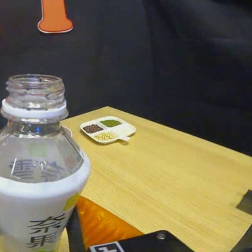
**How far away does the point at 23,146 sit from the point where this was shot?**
about 8.1 centimeters

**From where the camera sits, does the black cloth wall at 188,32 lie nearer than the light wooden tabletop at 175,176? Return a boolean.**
false

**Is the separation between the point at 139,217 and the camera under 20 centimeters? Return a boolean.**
false

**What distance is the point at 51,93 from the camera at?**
about 8.3 centimeters

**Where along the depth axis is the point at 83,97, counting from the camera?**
about 87.5 centimeters

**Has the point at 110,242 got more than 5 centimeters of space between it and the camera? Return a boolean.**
true

